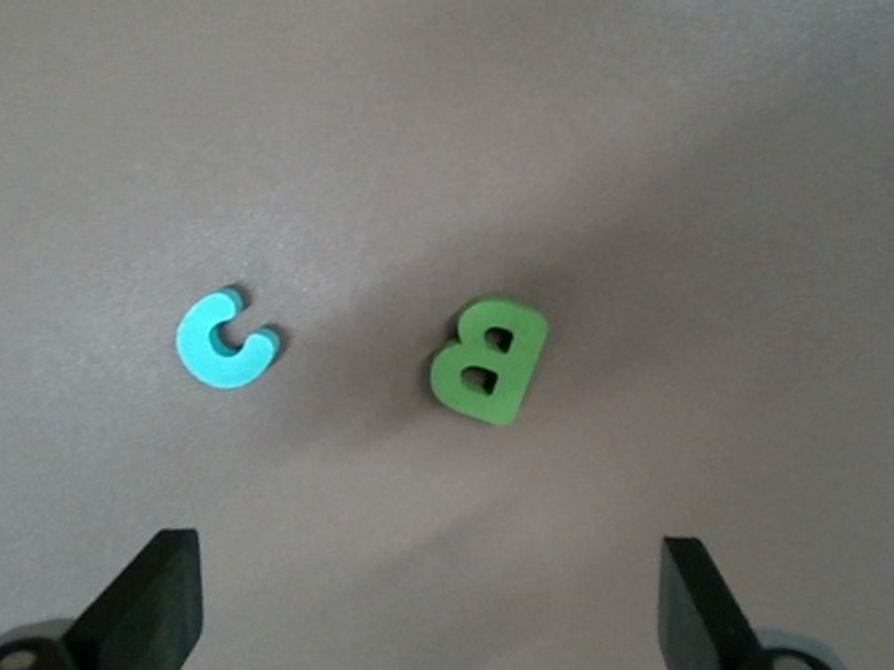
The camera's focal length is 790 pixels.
How far do the fingertips need to slide left or right to match up with the green letter? A rough figure will do.
right by 1 centimeter
image from the wrist: is it up or down to get on the green letter
[a] up
[b] down
a
